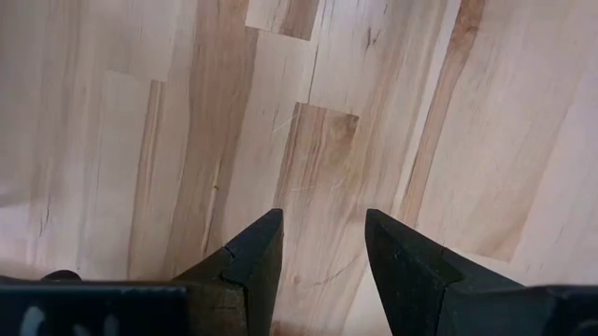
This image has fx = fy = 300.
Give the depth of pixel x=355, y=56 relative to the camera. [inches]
7.8 in
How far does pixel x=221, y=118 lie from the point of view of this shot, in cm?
20.7 cm
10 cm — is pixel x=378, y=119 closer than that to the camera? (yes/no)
no
